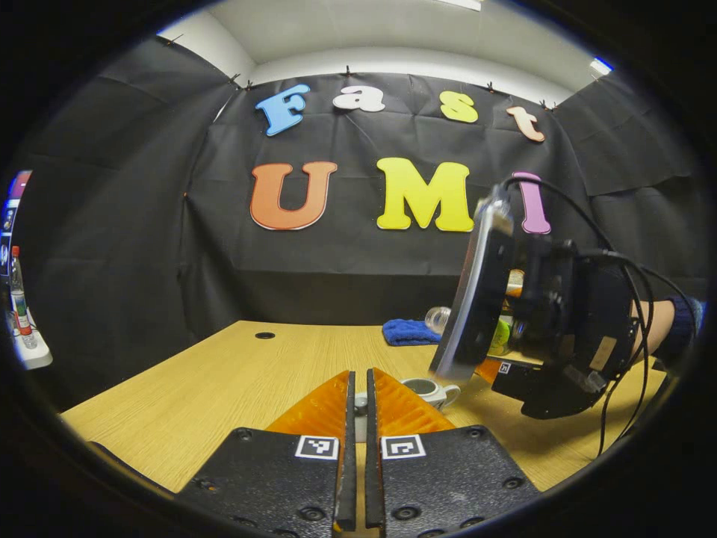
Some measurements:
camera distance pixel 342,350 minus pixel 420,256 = -0.23 m
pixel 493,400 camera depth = 0.25 m
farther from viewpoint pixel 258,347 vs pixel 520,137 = pixel 520,137
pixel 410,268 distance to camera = 0.71 m
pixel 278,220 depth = 0.73 m
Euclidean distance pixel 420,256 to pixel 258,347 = 0.54 m
